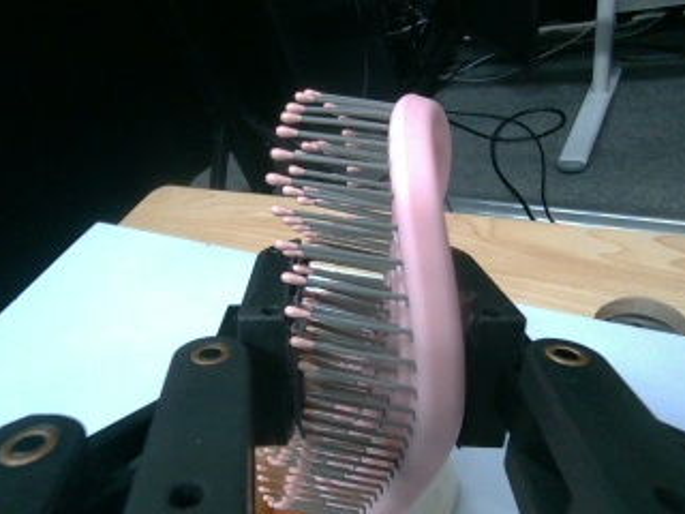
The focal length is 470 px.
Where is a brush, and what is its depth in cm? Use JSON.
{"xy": [375, 326], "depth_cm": 7.7}
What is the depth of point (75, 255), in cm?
52.0
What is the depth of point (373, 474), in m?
0.086
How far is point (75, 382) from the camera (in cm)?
37.8
